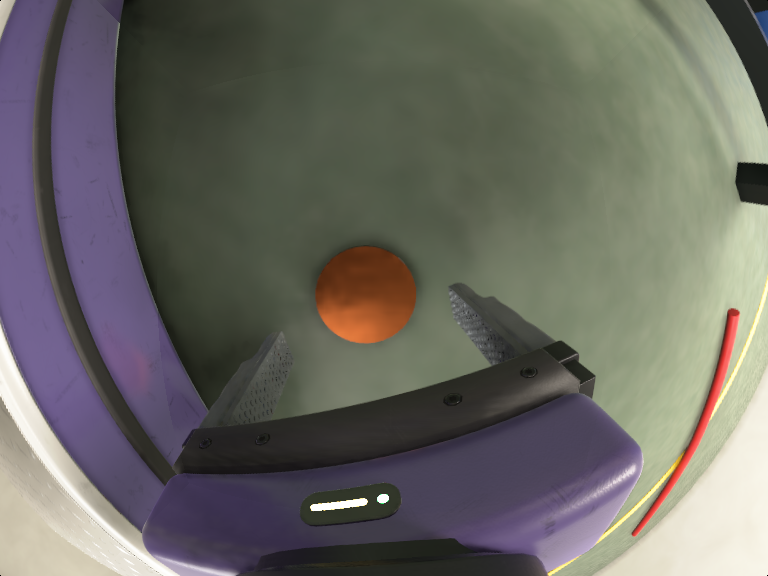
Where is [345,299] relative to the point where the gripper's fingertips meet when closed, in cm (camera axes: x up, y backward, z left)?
(1.5, -4.2, 2.0)

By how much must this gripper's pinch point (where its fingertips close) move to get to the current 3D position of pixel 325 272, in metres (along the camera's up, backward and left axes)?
(0.036, -0.035, 0.035)

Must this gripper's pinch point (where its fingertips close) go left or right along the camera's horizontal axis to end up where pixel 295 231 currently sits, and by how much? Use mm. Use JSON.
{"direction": "left", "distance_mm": 59}

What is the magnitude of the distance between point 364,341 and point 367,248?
0.077 metres

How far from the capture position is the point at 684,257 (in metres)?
0.253

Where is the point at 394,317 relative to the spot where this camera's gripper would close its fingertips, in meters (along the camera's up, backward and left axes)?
(0.000, -0.048, -0.019)

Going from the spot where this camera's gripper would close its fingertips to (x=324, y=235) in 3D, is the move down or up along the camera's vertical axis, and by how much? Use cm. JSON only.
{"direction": "up", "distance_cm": 6.5}

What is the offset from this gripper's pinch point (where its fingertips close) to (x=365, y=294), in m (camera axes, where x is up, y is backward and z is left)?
(0.019, -0.042, 0.004)

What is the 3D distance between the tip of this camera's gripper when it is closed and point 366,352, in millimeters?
72

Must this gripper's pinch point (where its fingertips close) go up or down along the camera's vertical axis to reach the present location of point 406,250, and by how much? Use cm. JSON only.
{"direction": "up", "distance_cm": 5.4}

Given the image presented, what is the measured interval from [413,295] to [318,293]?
0.246 feet

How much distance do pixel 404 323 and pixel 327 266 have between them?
0.077m

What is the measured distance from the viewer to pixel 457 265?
9.16 inches

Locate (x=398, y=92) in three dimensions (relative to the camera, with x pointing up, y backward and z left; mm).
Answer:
(155, -192, -11)

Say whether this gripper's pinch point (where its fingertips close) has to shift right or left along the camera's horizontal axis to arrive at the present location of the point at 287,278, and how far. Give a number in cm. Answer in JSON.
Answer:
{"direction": "left", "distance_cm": 6.8}

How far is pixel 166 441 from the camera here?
0.462 ft

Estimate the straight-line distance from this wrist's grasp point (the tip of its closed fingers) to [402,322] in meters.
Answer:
0.056

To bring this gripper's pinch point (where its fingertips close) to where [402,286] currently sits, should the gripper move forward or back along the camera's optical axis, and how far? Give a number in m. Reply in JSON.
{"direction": "forward", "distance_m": 0.042}

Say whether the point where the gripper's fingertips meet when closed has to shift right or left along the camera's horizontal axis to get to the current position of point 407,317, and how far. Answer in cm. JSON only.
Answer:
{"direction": "right", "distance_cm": 2.9}

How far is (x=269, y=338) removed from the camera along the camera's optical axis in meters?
0.169
